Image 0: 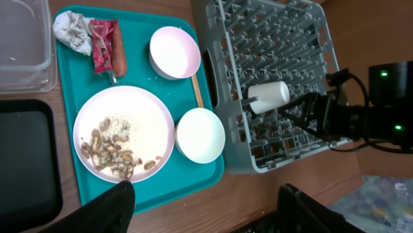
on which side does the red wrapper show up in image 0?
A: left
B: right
A: left
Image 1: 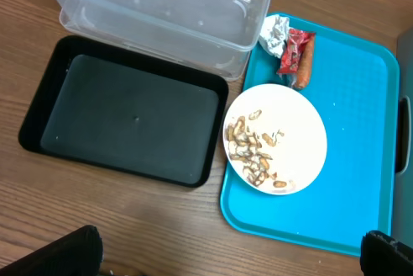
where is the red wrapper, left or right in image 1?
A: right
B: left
A: right
